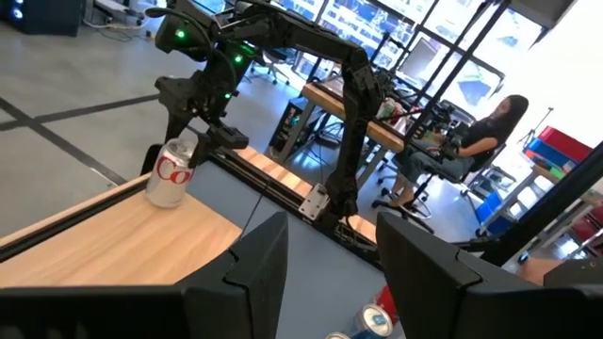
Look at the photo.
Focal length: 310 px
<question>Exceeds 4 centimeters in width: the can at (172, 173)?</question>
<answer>yes</answer>
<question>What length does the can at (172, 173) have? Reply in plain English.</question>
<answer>The estimate for the length of the can at (172, 173) is 13.2 centimeters.</answer>
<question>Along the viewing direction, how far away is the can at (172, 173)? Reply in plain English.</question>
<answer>The z-distance from the camera to the can at (172, 173) is 53.0 centimeters.</answer>
